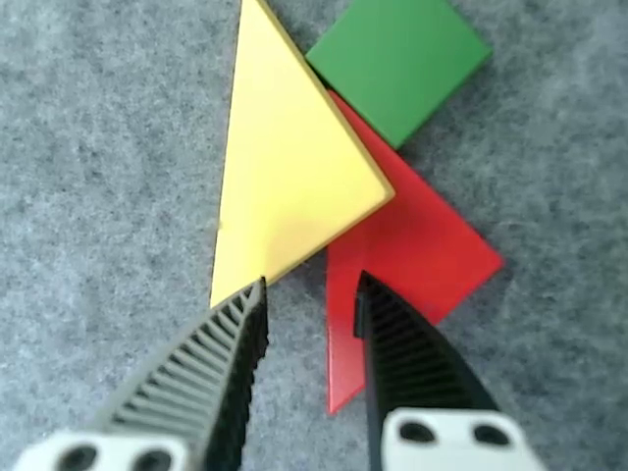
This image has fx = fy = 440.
Operator: I'd like the distance from the camera to the point at (536,169). I need it in centimeters. Reply in plain English.
Robot: 12.5 centimeters or so.
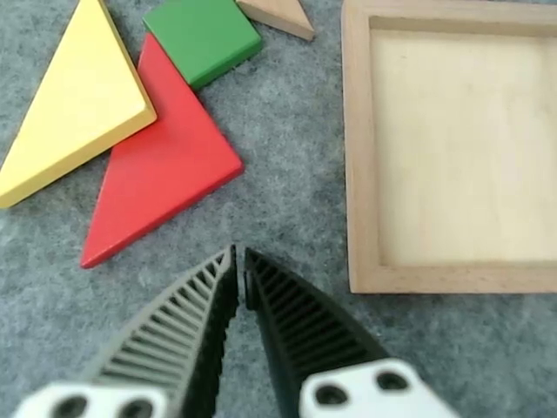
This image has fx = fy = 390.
Operator: I'd like the distance from the camera to the point at (104,35). I need it in centimeters. Reply in plain English.
Robot: 14.6 centimeters or so.
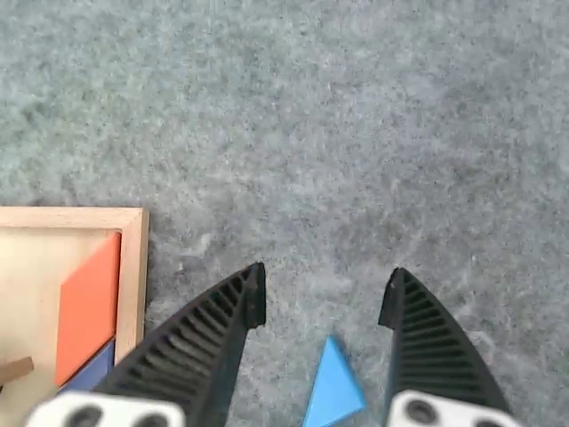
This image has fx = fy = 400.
Operator: I'd like the distance from the camera to the point at (56,114). I need it in centimeters. Reply in plain English.
Robot: 21.2 centimeters or so.
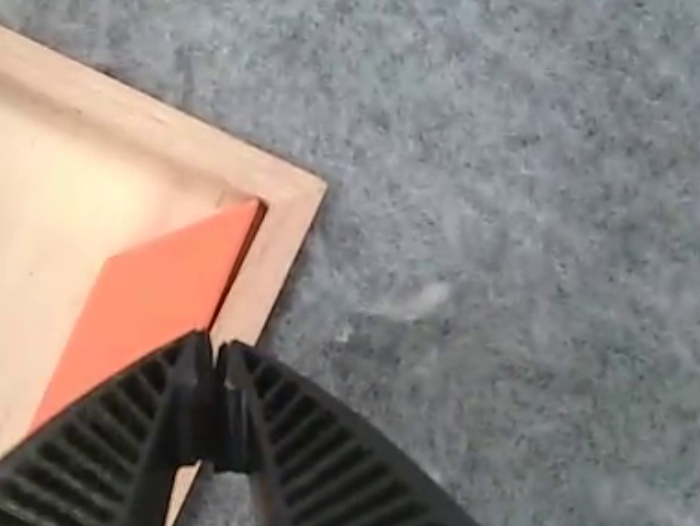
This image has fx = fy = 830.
Operator: I'd like the distance from the camera to the point at (643,515). I need it in centimeters. Reply in plain English.
Robot: 18.9 centimeters or so.
